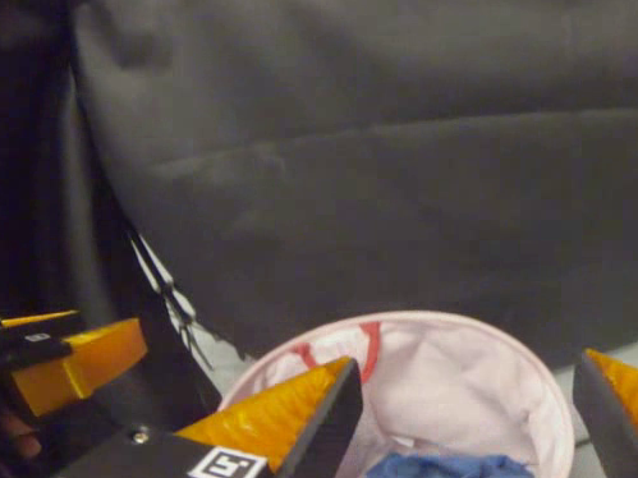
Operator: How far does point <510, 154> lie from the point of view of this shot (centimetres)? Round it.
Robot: 55
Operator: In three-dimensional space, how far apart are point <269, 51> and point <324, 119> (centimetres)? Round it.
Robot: 15
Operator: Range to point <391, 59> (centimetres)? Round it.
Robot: 52
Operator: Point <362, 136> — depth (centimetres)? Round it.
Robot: 58
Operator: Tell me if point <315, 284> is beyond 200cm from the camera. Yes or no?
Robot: no
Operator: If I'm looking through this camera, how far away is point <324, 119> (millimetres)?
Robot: 583
